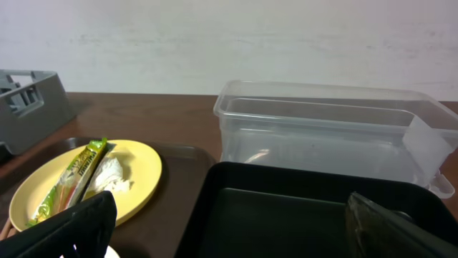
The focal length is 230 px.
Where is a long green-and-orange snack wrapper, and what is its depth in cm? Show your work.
Position in the image: (66, 193)
Opposite edges: (60, 176), (83, 193)
Size in the image = √((83 - 60)² + (193 - 176)²) = 29 px
Physical size ≈ 3.8 cm
Depth = focal length × physical size / size in the image = 230 × 3.8 / 29 = 30.1 cm
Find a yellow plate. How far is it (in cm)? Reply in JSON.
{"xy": [139, 158], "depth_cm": 37.1}
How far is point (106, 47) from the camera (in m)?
0.584
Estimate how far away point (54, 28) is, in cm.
57.2
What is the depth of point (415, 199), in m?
0.275
